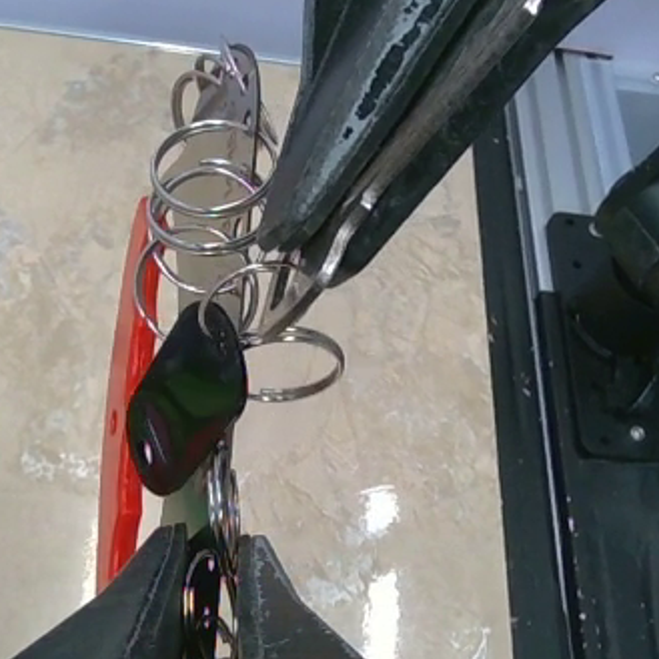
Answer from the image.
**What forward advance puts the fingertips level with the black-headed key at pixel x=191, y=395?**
approx. 1.7 centimetres

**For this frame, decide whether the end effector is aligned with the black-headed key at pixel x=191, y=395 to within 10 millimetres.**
nope

